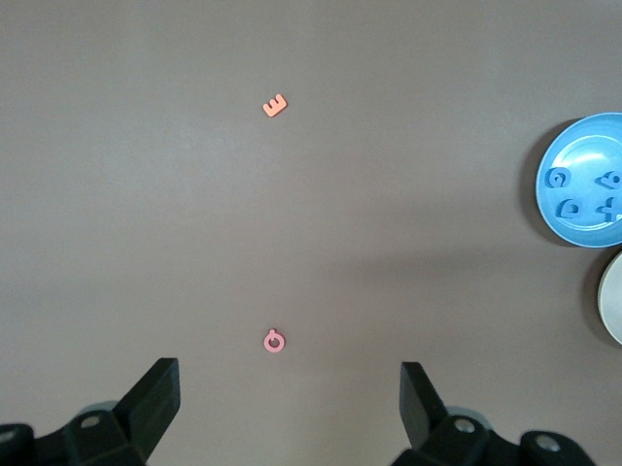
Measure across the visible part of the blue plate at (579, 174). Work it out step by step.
True size ≈ 18.4 cm
Edges: (578, 121), (578, 245)
Apparent size = 245 - 121 = 124 px
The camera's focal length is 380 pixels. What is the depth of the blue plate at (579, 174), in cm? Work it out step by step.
Distance from the camera = focal length * true size / apparent size = 380 * 18.4 / 124 = 56.4 cm
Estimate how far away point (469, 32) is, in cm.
54.6
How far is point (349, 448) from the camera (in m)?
0.645
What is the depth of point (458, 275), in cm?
60.0
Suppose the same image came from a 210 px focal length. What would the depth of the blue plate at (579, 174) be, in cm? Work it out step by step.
Distance from the camera = focal length * true size / apparent size = 210 * 18.4 / 124 = 31.2 cm
